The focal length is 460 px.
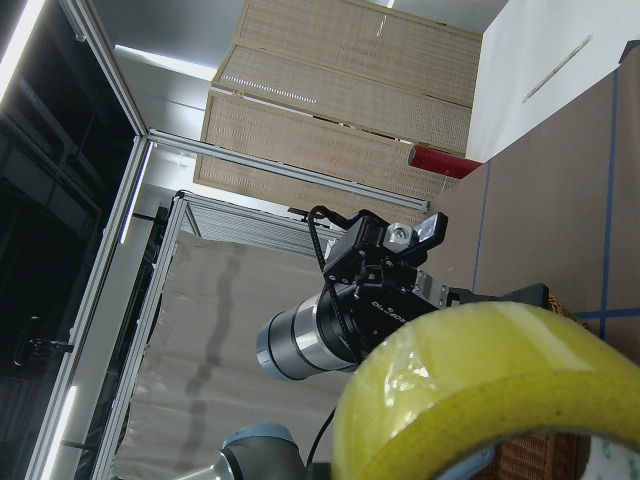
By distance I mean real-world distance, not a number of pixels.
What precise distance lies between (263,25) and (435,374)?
2.305m

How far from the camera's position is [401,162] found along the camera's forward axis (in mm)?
1969

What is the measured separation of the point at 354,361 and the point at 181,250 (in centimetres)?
171.1

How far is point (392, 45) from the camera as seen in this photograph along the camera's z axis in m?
2.260

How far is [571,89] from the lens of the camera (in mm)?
1037

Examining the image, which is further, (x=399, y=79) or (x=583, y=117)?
(x=399, y=79)

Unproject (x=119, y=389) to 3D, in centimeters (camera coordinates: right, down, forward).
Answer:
(-80.5, 60.6, 184.6)

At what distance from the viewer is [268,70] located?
6.743 ft

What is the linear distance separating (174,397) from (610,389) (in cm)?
195.9

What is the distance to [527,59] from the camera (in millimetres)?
1277

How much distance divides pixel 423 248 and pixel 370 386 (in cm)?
17.4

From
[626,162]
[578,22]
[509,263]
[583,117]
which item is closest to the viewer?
[626,162]

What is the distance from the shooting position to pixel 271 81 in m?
2.022

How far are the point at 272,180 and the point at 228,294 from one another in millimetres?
523

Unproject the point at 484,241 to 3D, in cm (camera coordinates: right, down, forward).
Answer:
(37.6, 0.7, 105.7)

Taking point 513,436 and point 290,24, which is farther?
point 290,24

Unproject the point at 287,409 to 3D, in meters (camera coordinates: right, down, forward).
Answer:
(-0.134, 0.701, 1.890)

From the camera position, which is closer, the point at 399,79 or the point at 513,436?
the point at 513,436

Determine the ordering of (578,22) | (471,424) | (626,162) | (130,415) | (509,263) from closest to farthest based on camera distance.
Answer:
(471,424) < (626,162) < (509,263) < (578,22) < (130,415)

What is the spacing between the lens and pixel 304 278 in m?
2.028

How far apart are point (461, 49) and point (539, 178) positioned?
1.685 metres

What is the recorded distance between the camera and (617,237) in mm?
656

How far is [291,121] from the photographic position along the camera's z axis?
6.342 feet
